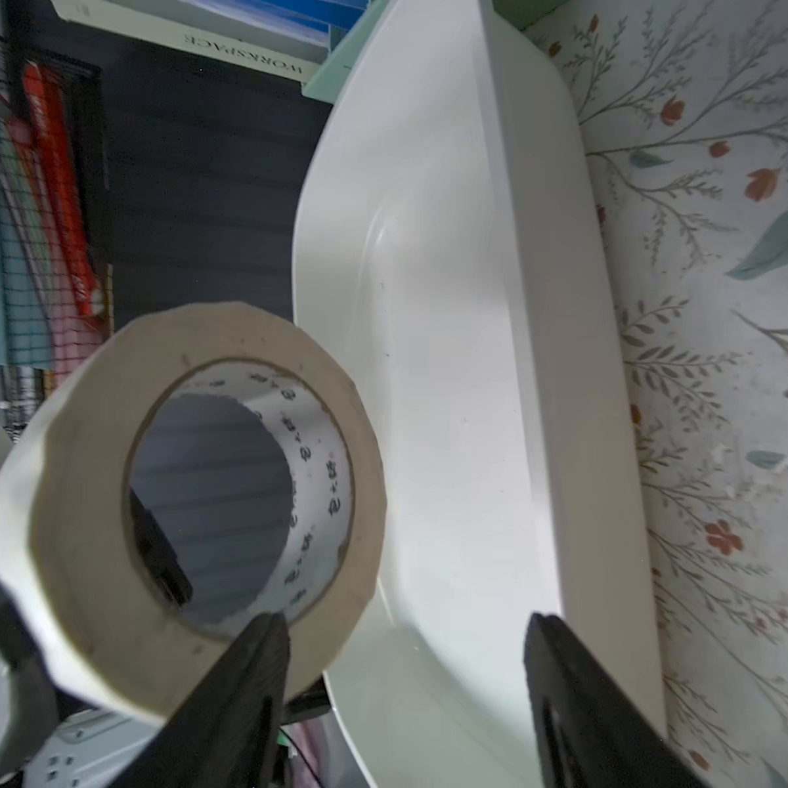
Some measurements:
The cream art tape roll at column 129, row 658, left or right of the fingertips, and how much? Maybe 3 inches to the left.
